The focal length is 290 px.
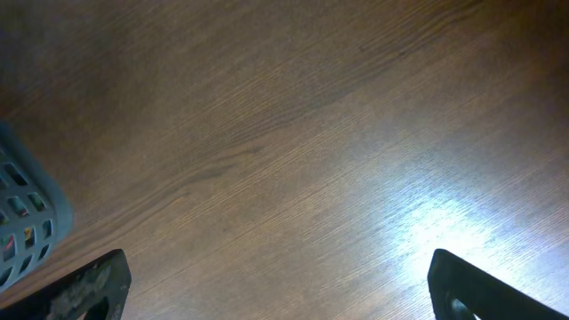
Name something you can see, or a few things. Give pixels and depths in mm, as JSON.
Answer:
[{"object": "basket", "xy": [27, 223], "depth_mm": 254}]

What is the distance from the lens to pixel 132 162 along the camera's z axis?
0.325m

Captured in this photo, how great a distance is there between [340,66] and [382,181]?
0.458ft

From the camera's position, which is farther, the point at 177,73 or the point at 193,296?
the point at 193,296

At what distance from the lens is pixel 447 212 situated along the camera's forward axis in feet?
1.109

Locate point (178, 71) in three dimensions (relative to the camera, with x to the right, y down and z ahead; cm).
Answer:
(-11.4, -9.6, 31.7)

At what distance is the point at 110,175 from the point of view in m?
0.326

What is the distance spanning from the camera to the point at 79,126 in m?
0.320

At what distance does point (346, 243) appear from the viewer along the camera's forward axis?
13.36 inches

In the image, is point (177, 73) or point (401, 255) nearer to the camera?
point (177, 73)

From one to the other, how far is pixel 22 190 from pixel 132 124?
115 millimetres

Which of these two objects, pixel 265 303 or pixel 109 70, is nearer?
pixel 109 70

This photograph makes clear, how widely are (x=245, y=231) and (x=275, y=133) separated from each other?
0.118 metres

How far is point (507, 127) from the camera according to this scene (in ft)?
1.081

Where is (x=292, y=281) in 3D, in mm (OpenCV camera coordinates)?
(12, 146, 343)

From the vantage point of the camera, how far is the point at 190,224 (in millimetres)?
334

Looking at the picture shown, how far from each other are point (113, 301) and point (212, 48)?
284mm

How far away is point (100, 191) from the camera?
1.075 feet
